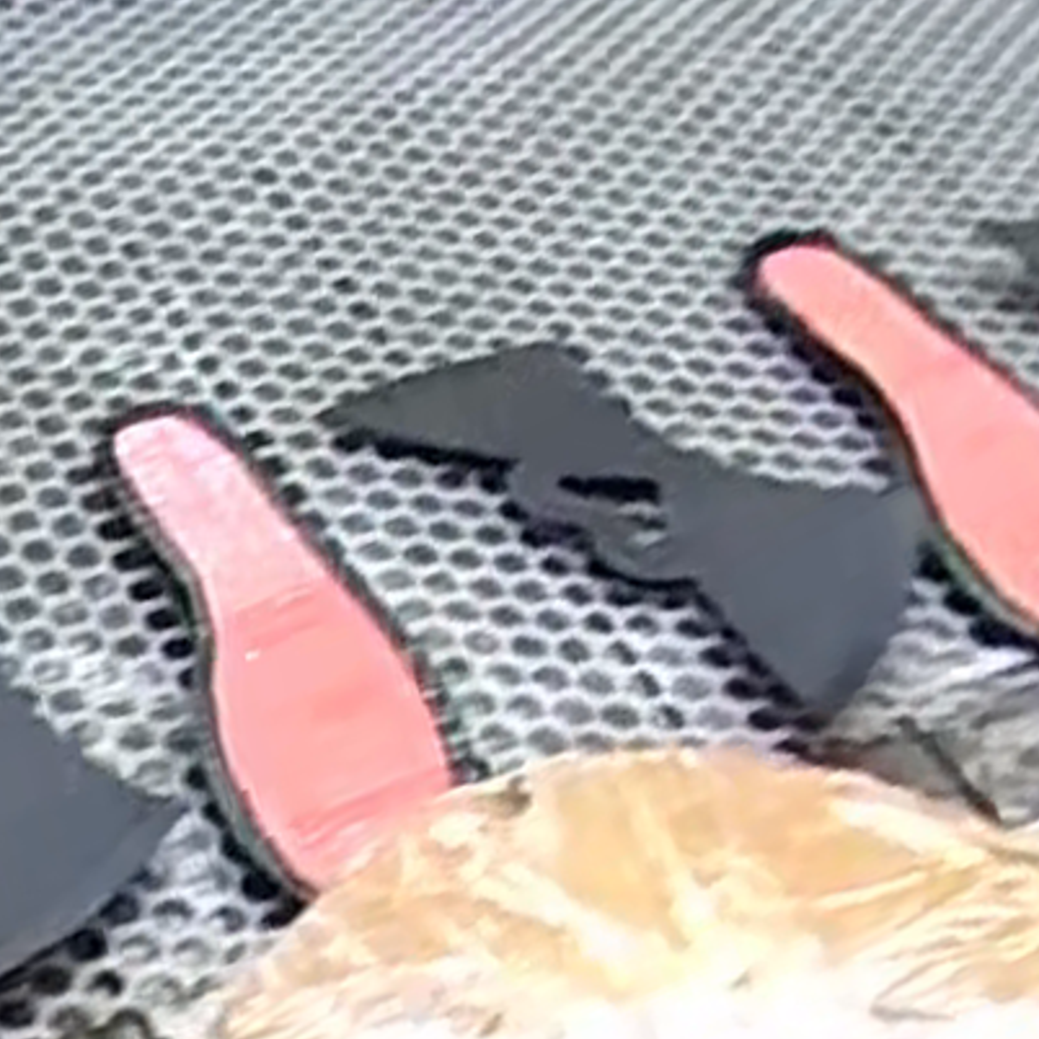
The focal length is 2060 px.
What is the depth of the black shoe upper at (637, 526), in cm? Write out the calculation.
Opposite edges: (351, 394), (856, 696)
Physical size: about 20.0 cm
Apparent size = sqrt((856 - 351)^2 + (696 - 394)^2) = 588 px
Depth = focal length * physical size / apparent size = 2060 * 20.0 / 588 = 70.1 cm
